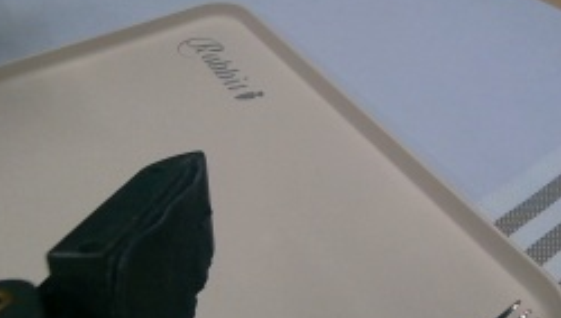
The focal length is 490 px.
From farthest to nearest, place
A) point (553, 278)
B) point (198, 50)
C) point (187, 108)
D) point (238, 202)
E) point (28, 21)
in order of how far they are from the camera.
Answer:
point (28, 21) > point (198, 50) > point (187, 108) > point (238, 202) > point (553, 278)

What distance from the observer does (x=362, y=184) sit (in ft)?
0.940

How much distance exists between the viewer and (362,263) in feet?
0.818

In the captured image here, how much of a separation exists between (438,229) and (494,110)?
0.118m

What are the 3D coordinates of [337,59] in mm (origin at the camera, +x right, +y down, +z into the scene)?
(47, -80, 387)

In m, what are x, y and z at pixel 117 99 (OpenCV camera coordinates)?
(-0.114, -0.043, 0.369)

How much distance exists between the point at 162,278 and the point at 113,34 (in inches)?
14.90

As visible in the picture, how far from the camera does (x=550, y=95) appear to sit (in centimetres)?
33.0

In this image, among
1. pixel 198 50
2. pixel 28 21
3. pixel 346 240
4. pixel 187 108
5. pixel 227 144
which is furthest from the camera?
pixel 28 21

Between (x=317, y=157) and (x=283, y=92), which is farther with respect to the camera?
(x=283, y=92)

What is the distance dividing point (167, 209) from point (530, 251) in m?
0.227

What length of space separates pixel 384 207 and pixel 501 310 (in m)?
0.082

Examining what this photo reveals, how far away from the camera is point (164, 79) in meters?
0.381

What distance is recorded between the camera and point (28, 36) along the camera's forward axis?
44.5 centimetres

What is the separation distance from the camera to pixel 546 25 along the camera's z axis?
1.297ft

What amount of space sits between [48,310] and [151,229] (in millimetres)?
15

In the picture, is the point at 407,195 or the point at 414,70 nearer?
the point at 407,195

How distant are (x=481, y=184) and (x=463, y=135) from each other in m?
0.044

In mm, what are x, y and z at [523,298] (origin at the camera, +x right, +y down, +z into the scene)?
(118, 69, 223)

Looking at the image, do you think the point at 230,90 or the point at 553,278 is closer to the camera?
the point at 553,278

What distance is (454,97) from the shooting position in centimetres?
34.0

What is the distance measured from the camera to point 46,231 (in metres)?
0.283

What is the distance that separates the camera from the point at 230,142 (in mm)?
323
